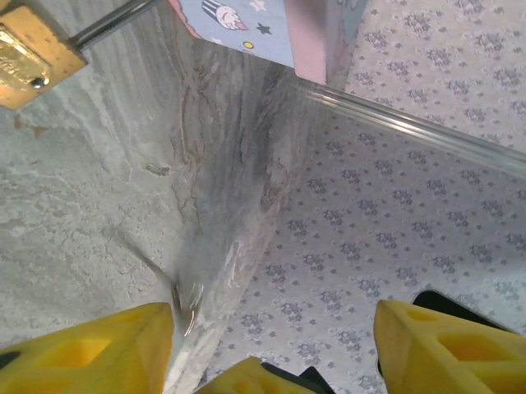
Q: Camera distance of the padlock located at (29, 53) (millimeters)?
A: 78 millimetres
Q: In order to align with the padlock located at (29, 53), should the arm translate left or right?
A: left
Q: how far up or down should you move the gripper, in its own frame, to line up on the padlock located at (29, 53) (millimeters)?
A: 70 millimetres up
